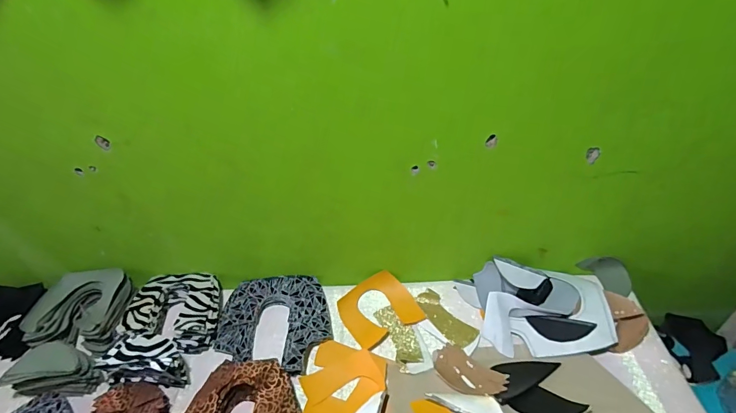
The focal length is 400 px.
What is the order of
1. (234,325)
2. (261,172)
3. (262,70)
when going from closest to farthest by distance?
(262,70) → (261,172) → (234,325)

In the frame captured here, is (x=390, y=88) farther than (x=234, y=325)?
No

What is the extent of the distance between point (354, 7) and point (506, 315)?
0.539 metres

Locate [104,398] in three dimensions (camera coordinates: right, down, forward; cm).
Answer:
(-40.8, 29.7, 60.7)

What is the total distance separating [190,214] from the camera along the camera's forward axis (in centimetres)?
67.5

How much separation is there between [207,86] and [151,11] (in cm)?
10.4

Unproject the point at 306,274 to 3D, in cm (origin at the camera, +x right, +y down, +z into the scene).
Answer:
(-12.0, 13.1, 77.2)

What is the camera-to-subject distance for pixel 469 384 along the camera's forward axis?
589 millimetres

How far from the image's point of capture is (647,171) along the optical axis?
0.631m

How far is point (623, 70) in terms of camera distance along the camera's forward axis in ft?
1.734

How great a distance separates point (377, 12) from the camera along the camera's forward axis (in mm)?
469

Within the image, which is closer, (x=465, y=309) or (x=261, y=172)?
(x=261, y=172)

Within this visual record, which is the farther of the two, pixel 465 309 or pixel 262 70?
pixel 465 309

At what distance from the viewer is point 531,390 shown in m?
0.561

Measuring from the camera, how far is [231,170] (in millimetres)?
612

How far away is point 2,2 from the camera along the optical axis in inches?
18.30

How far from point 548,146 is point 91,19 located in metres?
0.621

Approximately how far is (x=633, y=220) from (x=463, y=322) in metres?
0.334

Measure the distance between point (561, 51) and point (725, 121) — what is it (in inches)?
10.79

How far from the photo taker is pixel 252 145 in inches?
23.11

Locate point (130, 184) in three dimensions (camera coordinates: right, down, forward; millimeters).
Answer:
(-387, -35, 643)

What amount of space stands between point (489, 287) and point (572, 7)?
460 mm

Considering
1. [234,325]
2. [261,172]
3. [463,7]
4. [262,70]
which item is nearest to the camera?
[463,7]
